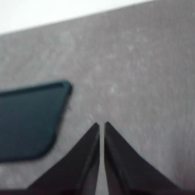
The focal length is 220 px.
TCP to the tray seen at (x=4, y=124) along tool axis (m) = 0.20
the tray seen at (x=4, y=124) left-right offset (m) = left: 0.15
